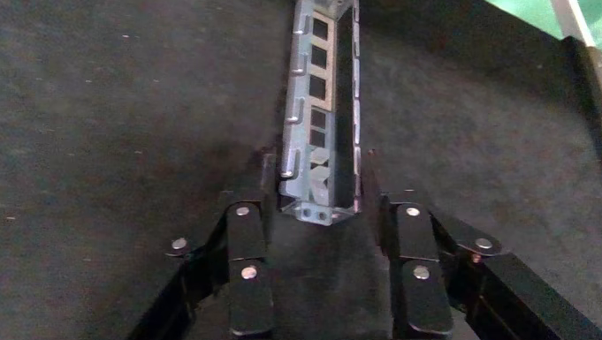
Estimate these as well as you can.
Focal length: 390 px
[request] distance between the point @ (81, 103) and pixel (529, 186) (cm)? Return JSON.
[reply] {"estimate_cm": 27.1}
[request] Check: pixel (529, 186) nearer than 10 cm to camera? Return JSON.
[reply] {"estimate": false}
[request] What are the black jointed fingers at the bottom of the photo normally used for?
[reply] Gripping and holding objects
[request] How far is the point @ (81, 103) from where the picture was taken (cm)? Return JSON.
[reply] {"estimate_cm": 15.1}
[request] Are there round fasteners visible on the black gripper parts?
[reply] Yes, several round silvery fasteners are visible on them.
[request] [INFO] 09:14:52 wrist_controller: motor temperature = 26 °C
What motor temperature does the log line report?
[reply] The log line reports a motor temperature of 26 °C.
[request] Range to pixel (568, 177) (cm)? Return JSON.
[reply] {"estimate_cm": 28.7}
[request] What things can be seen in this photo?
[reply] A long silvery metal bracket with square cutouts, a pair of black gripper fingers, a dark surface, and a green area in a top corner.
